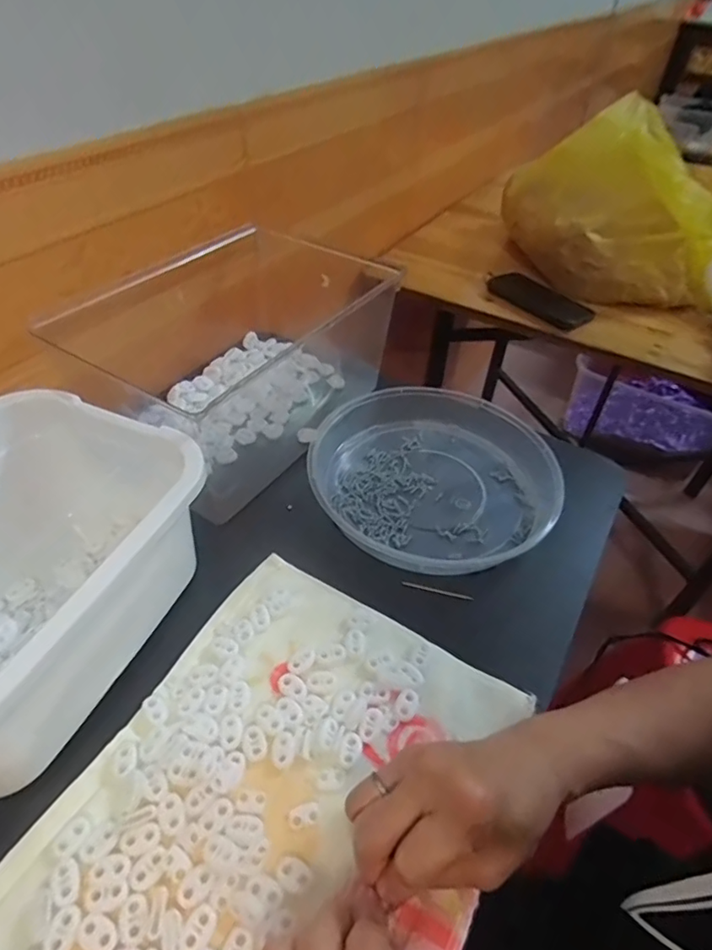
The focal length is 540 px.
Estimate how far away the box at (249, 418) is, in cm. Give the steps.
Edges: (33, 334), (399, 275)
Real size ≈ 39.4 cm
Apparent size = √((399 - 33)² + (334 - 275)²) = 371 px
Depth = focal length · real size / apparent size = 540 · 39.4 / 371 = 57.3 cm
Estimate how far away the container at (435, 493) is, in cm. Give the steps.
Edges: (307, 480), (563, 480)
Real size ≈ 24.9 cm
Apparent size = 563 - 307 = 256 px
Depth = focal length · real size / apparent size = 540 · 24.9 / 256 = 52.5 cm
